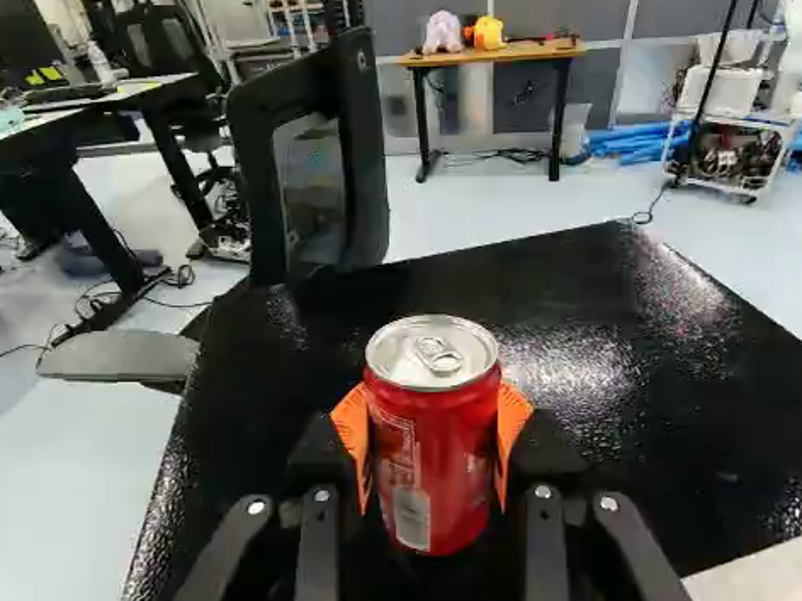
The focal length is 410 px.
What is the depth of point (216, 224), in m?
2.067
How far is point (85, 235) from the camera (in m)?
1.562
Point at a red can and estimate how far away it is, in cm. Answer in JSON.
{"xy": [434, 374], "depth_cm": 15.7}
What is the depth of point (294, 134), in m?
0.495
